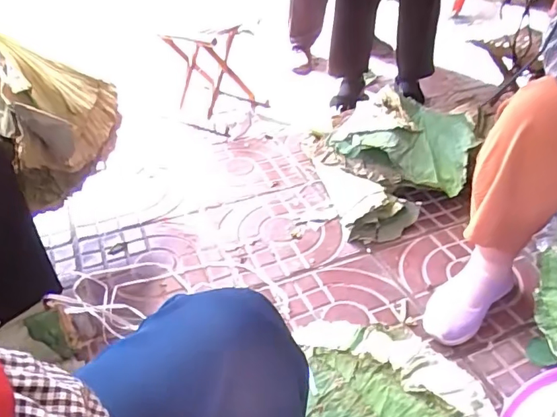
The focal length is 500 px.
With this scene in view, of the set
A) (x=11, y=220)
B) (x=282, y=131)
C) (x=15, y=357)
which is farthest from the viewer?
(x=282, y=131)

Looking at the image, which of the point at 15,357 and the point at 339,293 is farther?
the point at 339,293

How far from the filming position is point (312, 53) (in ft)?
6.756

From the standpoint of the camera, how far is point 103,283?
41.12 inches

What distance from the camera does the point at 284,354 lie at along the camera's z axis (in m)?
0.393

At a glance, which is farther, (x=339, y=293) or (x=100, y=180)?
(x=100, y=180)

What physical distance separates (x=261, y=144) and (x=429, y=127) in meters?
0.490

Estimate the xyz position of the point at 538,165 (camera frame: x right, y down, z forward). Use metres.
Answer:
(0.391, -0.064, 0.748)

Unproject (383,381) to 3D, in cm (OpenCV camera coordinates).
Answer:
(17.1, 28.2, 80.6)

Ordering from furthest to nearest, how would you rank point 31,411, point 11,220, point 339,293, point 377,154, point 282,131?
point 282,131 → point 377,154 → point 339,293 → point 11,220 → point 31,411

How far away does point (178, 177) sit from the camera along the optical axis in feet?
4.537

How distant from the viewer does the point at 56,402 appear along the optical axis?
25.2 cm

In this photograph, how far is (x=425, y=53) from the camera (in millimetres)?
1626

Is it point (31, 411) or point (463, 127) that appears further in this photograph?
point (463, 127)

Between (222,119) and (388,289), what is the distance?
90.8cm

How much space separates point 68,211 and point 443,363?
942 millimetres

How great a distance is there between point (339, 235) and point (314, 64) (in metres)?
1.161

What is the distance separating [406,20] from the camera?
1622mm

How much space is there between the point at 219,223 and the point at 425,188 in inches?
20.46

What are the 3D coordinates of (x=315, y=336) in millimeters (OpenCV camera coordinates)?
(68, 235, 910)

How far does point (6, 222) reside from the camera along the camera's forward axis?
28.57 inches

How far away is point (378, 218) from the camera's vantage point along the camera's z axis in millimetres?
1165

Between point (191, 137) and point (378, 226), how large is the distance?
716 millimetres
